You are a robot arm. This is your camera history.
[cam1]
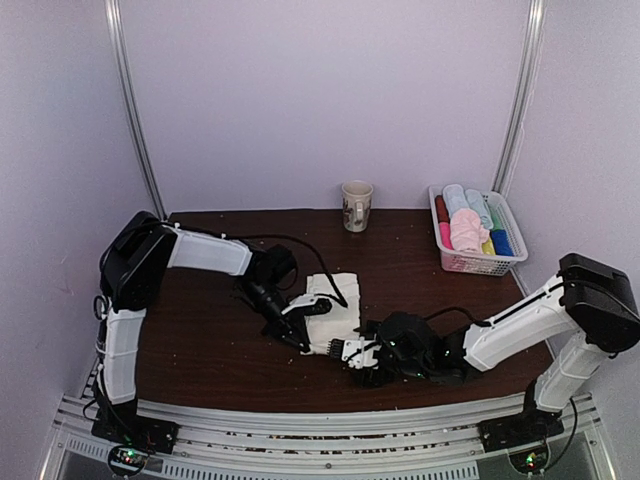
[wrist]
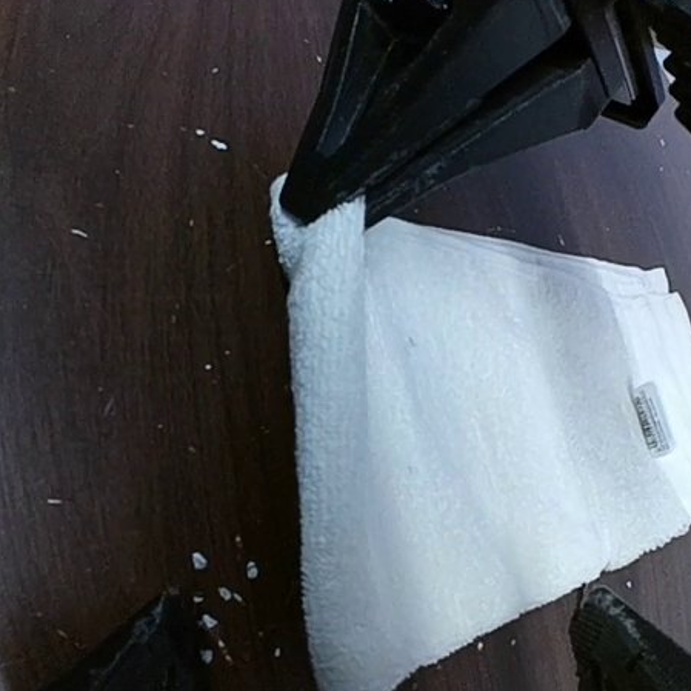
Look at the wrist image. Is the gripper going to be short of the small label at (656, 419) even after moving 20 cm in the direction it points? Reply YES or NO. NO
